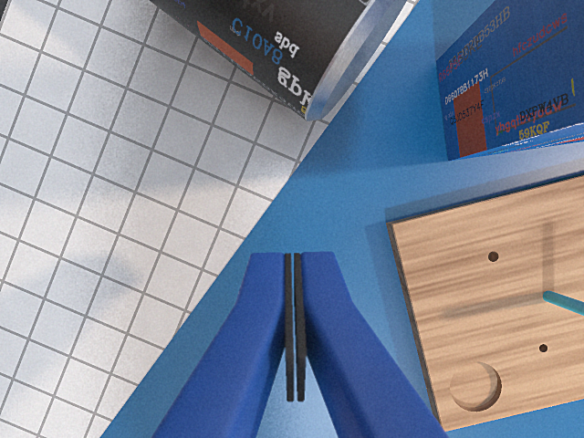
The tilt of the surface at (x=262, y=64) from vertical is 22 degrees.
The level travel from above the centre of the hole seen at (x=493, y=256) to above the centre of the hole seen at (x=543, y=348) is 2 in.
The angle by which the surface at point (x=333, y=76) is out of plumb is 30 degrees.
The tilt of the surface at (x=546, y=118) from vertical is 0 degrees.
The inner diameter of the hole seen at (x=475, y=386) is 1 in.
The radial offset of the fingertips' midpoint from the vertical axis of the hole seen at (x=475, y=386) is 5 in.
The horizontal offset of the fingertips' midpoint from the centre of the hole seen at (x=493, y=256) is 4 in.
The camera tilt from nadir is 3 degrees.
